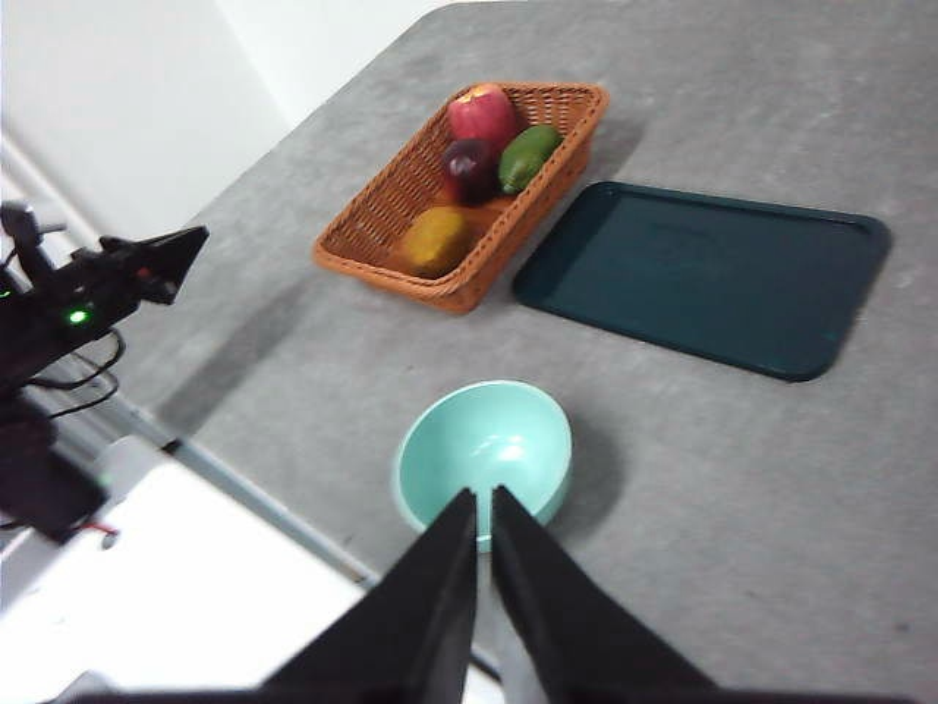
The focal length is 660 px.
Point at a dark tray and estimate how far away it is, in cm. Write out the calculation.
Pixel: (704, 276)
Opposite edges: (554, 224), (859, 307)
Apparent size = √((859 - 554)² + (307 - 224)²) = 316 px
Real size ≈ 27.1 cm
Distance = focal length × real size / apparent size = 660 × 27.1 / 316 = 56.6 cm
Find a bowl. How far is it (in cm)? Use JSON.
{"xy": [484, 451], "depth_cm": 48.2}
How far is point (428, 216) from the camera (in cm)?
61.9
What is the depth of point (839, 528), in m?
0.383
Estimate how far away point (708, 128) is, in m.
0.659
